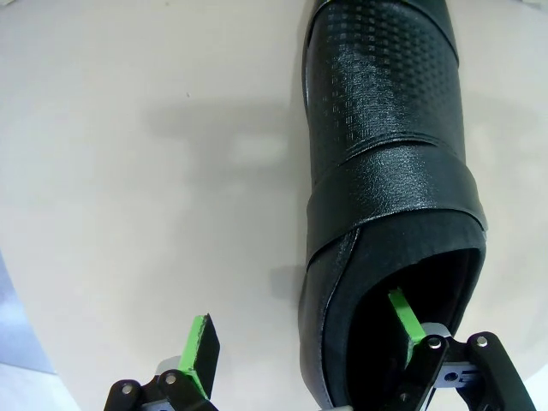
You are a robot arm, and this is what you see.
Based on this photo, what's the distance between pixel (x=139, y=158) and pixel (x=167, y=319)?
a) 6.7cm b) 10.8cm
b
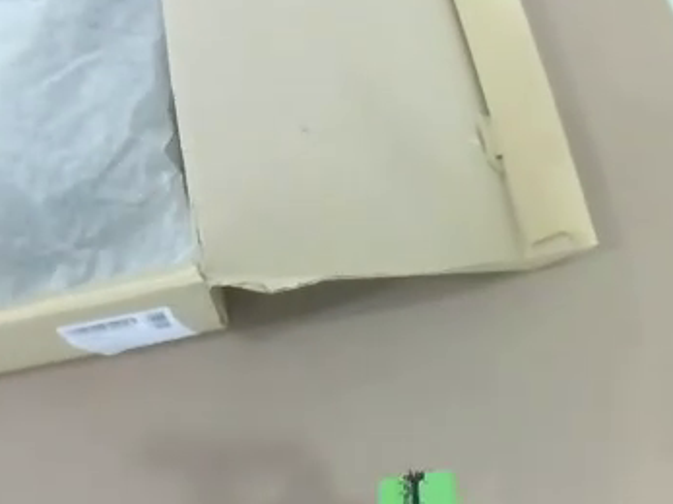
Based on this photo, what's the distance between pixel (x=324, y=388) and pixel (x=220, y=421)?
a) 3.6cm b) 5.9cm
b
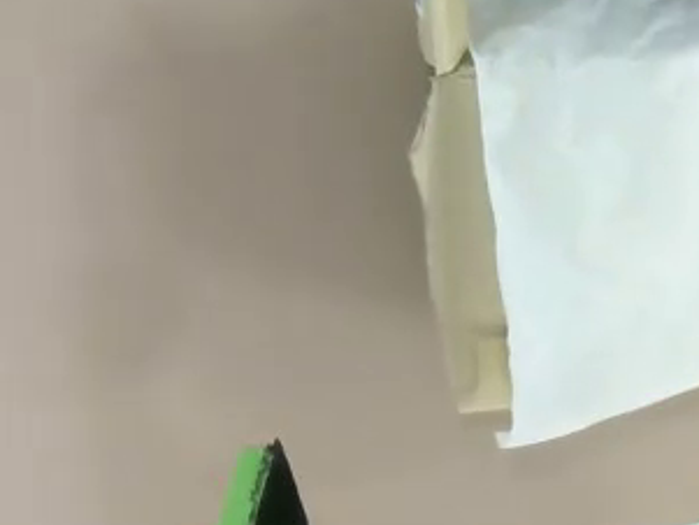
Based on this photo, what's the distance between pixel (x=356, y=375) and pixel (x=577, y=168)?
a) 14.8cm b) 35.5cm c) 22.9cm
c
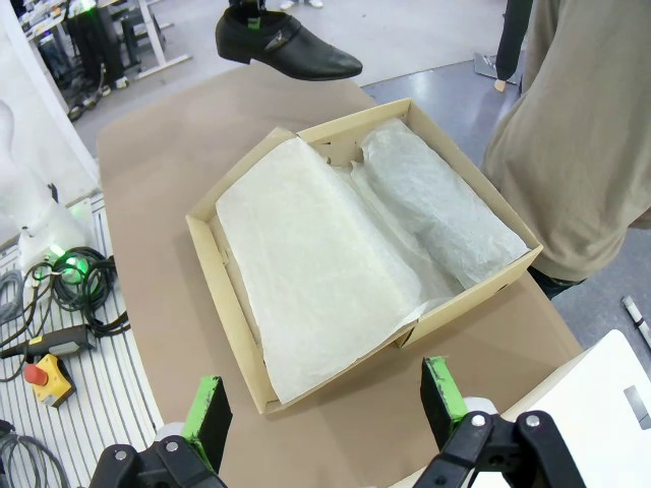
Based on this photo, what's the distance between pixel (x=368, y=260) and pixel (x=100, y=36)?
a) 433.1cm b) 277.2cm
b
